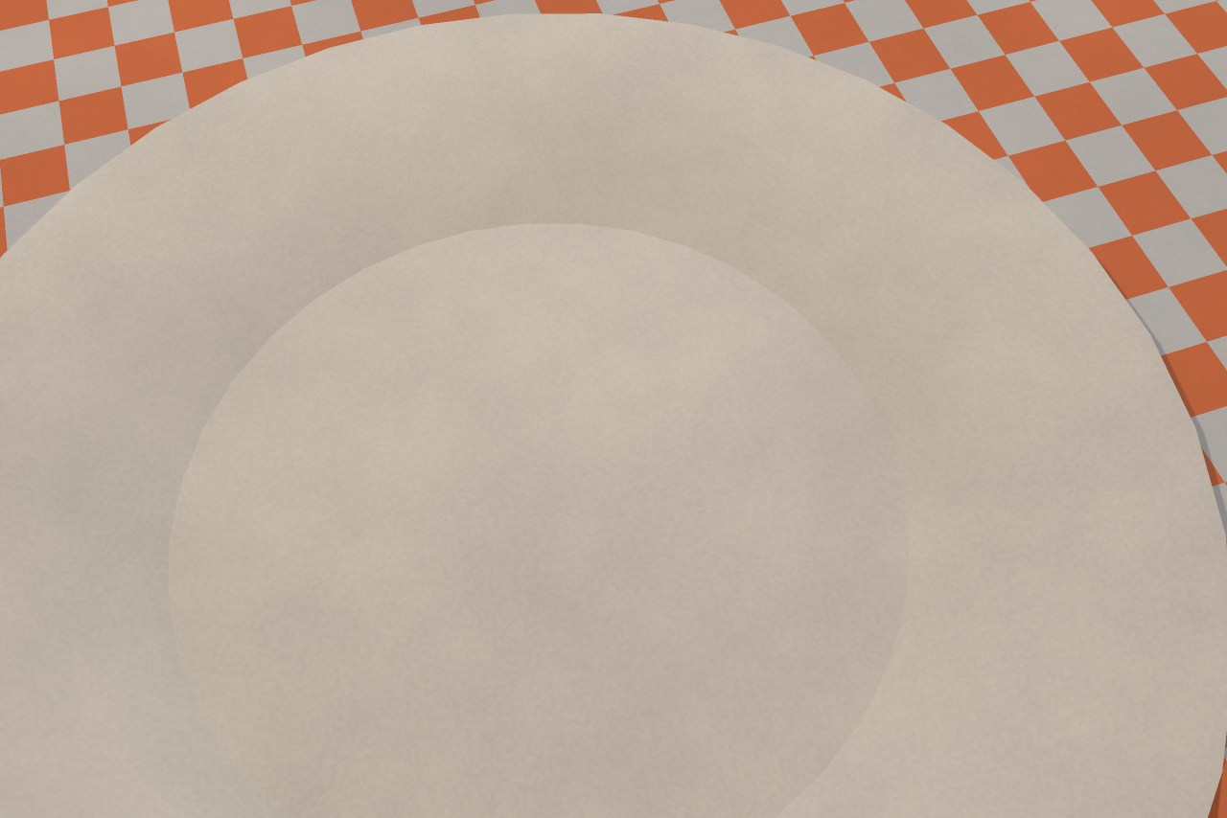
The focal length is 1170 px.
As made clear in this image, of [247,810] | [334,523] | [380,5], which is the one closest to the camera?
[247,810]

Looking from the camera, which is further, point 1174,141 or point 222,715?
point 1174,141

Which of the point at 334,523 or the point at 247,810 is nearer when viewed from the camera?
the point at 247,810

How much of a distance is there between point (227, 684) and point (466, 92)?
121 millimetres

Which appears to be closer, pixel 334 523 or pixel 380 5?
pixel 334 523

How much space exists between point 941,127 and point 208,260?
0.139m

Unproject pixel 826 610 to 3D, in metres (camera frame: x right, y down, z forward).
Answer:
(0.034, 0.032, 0.186)

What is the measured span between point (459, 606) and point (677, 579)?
0.115ft

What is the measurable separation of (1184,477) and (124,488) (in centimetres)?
17.1

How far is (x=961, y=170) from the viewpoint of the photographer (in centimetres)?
21.8

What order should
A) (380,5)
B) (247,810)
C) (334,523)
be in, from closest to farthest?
(247,810) < (334,523) < (380,5)

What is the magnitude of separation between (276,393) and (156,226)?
0.132ft

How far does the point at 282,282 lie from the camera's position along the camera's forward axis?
0.710ft

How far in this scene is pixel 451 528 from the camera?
0.635 feet

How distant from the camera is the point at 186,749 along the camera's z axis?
0.174m

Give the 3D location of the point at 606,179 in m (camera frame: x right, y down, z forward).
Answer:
(-0.001, -0.044, 0.227)

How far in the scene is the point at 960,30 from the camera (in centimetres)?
25.7

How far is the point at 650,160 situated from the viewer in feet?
0.744

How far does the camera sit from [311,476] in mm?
199

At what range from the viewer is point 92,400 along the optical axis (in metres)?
0.199

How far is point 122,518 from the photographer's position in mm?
192

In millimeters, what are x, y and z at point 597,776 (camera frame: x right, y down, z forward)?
(-2, 54, 173)

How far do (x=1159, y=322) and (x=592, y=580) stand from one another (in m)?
0.117
